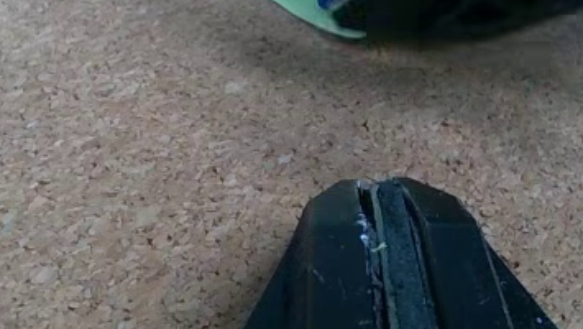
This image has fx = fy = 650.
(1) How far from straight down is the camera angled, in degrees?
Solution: 44 degrees
